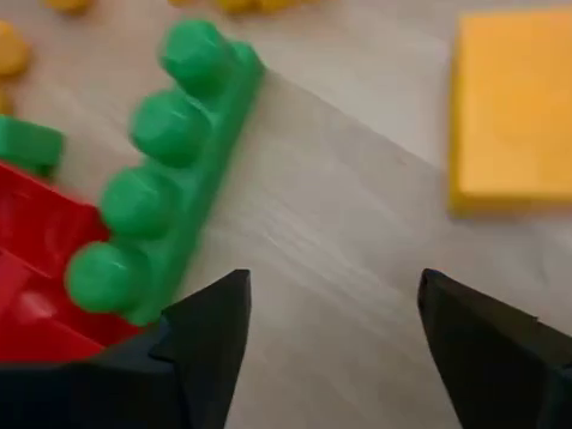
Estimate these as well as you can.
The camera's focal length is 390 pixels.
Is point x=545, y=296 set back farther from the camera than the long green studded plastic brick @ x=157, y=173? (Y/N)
N
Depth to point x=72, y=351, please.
5.8 inches
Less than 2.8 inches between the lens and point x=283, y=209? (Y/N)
N
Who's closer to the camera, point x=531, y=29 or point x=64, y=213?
Point x=531, y=29
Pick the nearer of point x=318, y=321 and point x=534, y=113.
Point x=534, y=113
